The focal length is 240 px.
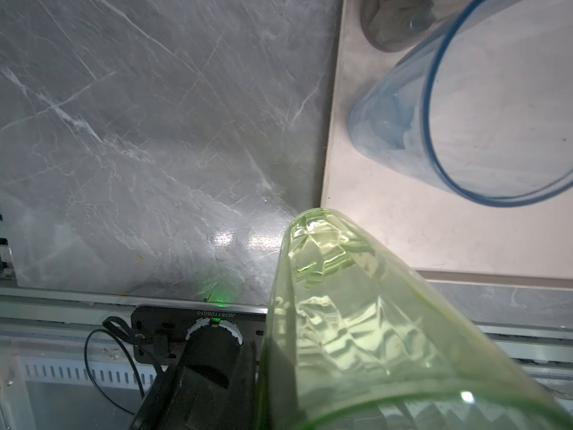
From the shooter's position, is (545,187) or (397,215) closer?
(545,187)

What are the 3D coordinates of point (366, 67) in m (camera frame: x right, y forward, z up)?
(0.070, 0.224, 0.123)

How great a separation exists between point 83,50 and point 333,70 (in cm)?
23.1

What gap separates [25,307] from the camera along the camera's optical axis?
26.4cm

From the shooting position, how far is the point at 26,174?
22.9 centimetres

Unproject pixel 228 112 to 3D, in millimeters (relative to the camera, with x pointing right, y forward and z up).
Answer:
(-57, 229, 92)

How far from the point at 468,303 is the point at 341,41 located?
0.297 m

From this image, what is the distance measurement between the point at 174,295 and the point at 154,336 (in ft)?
0.159

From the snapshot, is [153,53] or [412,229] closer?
[153,53]

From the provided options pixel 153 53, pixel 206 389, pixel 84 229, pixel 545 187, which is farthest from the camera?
pixel 84 229

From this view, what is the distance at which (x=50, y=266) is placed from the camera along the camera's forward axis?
25.6 cm

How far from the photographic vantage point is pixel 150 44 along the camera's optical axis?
210 millimetres

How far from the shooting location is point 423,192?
10.08 inches

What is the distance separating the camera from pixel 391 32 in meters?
0.216

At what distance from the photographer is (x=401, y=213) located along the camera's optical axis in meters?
0.260

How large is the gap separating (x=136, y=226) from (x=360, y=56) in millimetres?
271

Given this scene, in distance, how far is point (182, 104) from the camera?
22.4 centimetres

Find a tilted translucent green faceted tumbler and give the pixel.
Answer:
[363,316]
